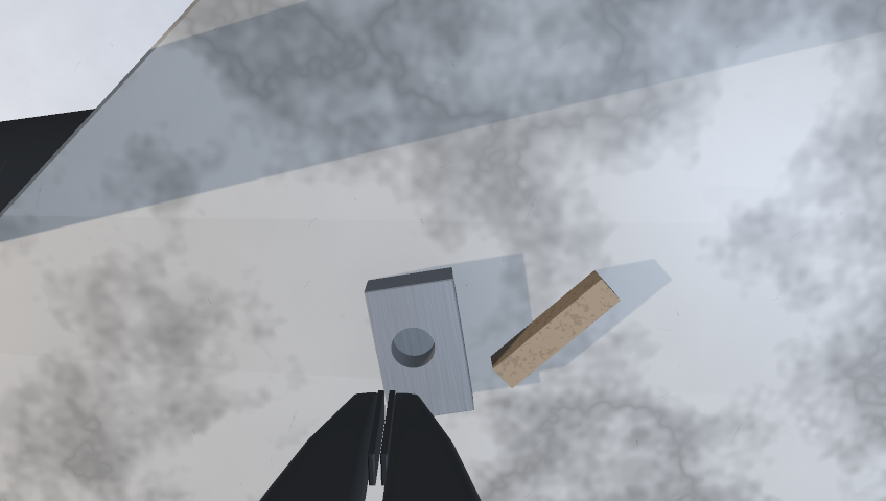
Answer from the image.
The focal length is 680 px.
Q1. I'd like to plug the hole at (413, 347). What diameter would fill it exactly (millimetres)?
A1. about 20 mm

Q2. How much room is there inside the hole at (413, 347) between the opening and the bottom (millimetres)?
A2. about 14 mm

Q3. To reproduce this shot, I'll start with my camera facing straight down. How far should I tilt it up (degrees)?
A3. about 16°

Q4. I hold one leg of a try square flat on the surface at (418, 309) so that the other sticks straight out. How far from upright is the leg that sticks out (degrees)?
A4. about 0°

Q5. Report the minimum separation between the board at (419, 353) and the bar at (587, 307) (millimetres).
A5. about 12 mm

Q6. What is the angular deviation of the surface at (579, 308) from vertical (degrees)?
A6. about 90°

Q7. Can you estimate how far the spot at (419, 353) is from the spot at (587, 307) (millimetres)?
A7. about 83 mm

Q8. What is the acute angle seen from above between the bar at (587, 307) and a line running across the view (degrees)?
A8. about 42°

